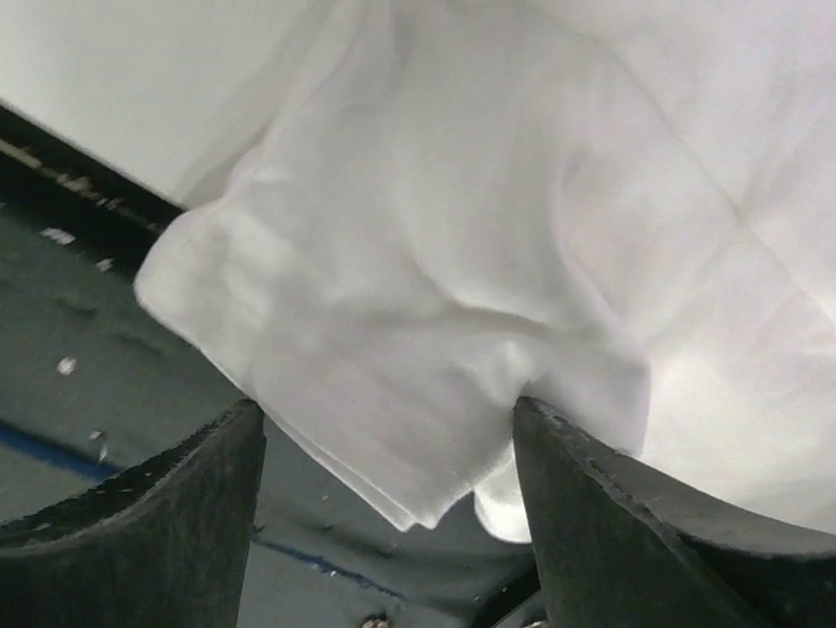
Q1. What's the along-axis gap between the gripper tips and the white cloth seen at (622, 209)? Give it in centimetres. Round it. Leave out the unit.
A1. 3

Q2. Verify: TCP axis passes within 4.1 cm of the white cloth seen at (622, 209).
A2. nope

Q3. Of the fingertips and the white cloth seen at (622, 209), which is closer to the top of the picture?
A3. the white cloth seen at (622, 209)

